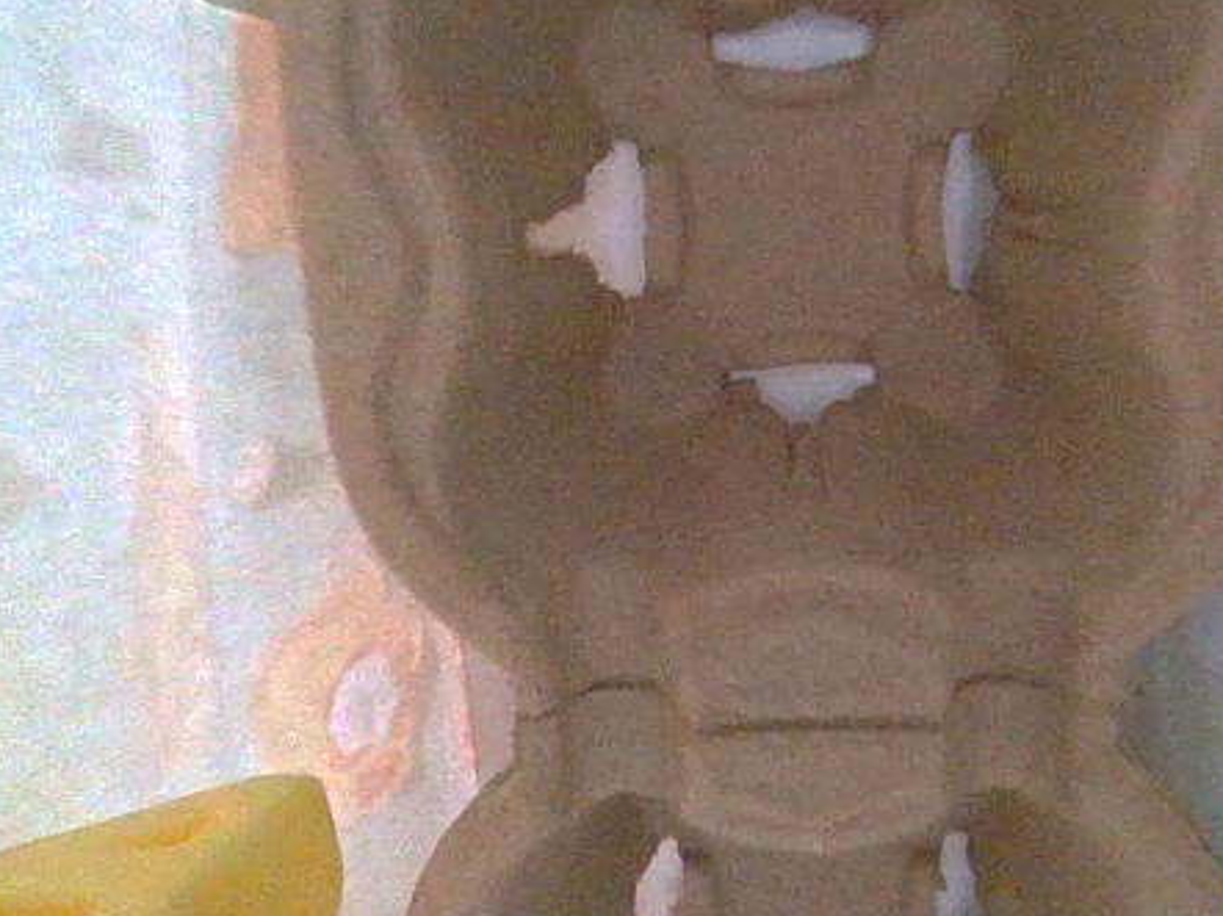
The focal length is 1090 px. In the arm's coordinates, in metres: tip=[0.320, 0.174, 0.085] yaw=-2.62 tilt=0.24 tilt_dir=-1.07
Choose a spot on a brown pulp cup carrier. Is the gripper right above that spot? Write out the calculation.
Brown pulp cup carrier: pixel (798, 651)
Where the gripper would land: (786, 699)
Error right in the picture ~ 0.002 m
Error up in the picture ~ 0.005 m
Picture right, in the arm's axes = (cos(yaw), sin(yaw)) = (cos(-2.62), sin(-2.62)) = (-0.867, -0.498)
Picture up, in the arm's axes = (-sin(yaw), cos(yaw)) = (0.498, -0.867)
Move = error right * picture right + error up * picture up = 0.002 * (-0.867, -0.498) + 0.005 * (0.498, -0.867) = (0.001, -0.005) m
Target = tip + move = (0.320, 0.174) + (0.001, -0.005) = (0.321, 0.169) m
Length of the move = sqrt(0.001**2 + (-0.005)**2) = 0.005 m
Lined up (within 0.02 m)? 0.005 < 0.02, so yes
